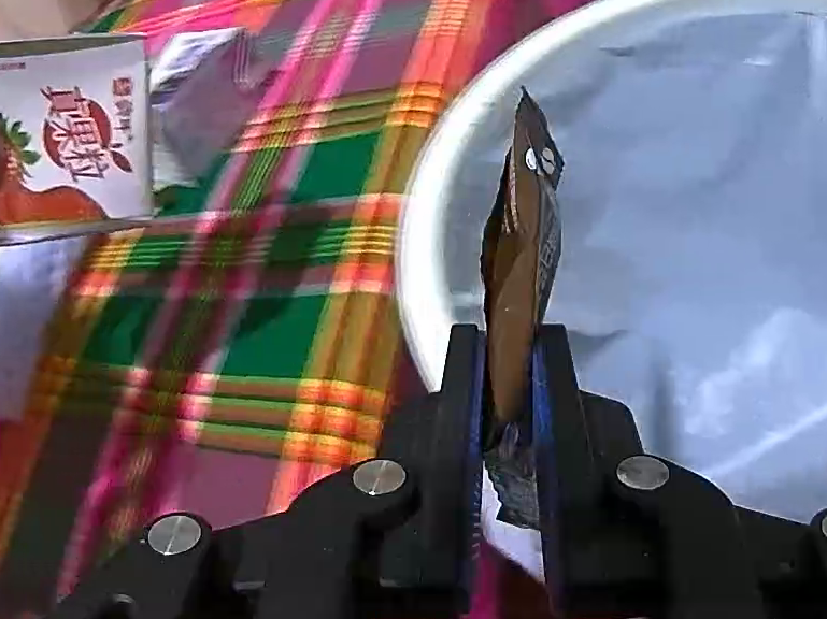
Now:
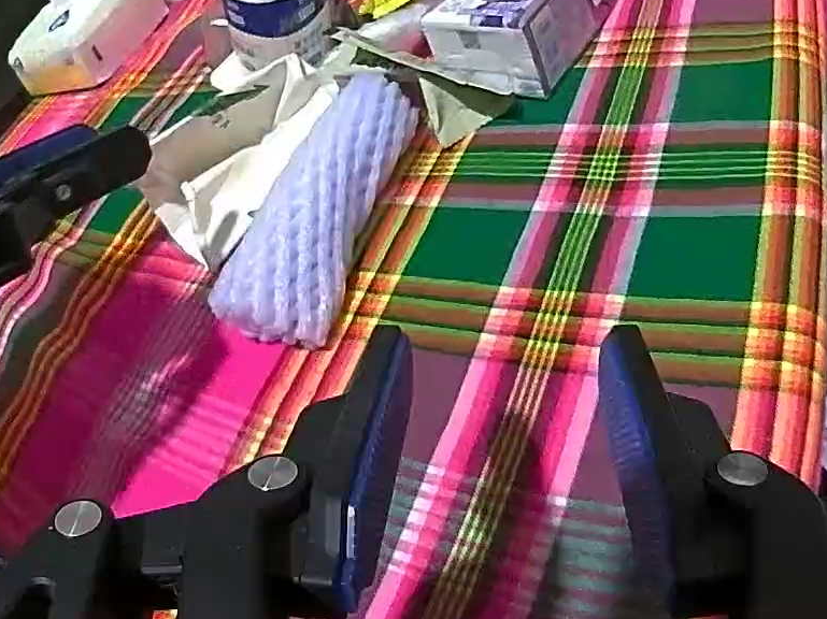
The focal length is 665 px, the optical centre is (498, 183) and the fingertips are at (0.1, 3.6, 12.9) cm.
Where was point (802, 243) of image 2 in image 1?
[359, 319]
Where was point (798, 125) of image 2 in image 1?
[386, 196]
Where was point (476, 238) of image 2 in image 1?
[126, 324]
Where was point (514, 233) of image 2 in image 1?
[150, 319]
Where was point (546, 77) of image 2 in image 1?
[192, 168]
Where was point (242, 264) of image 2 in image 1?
out of view
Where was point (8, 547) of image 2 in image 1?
out of view
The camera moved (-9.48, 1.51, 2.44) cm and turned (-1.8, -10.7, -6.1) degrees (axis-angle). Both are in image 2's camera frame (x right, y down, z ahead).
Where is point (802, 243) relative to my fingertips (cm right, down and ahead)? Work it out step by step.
In image 1: (359, 319)
Lens distortion: too large to triangulate
Estimated depth: about 17.7 cm
Right of the camera: about 8.8 cm
Down from the camera: about 1.7 cm
From the fingertips = (right, down, depth) - fingertips = (8.8, 1.7, 17.7) - (0.1, 3.6, 12.9) = (8.7, -1.9, 4.8) cm
Between the fingers? no
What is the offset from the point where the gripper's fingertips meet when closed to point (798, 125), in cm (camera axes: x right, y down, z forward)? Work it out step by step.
In image 1: (386, 196)
Lens distortion: too large to triangulate
Estimated depth: about 20.7 cm
Right of the camera: about 10.1 cm
Down from the camera: about -2.0 cm
From the fingertips = (right, down, depth) - fingertips = (10.1, -2.0, 20.7) - (0.1, 3.6, 12.9) = (10.0, -5.6, 7.8) cm
Between the fingers? no
